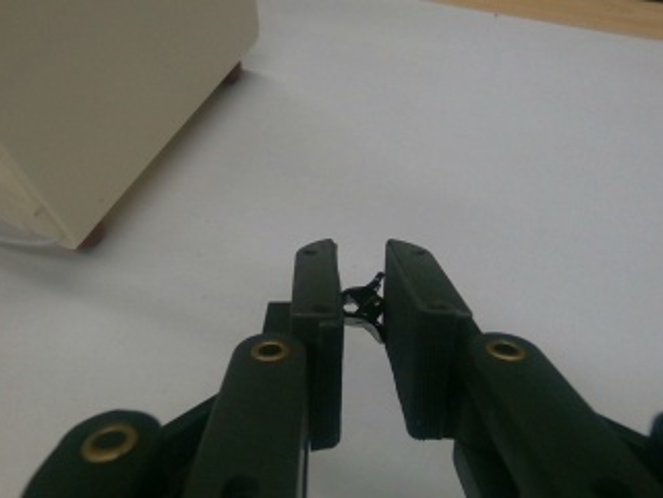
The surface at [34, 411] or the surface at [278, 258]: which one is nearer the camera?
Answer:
surface at [34, 411]
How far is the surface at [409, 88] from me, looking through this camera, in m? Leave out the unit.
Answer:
0.257
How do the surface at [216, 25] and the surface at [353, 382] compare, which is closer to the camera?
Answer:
surface at [353, 382]
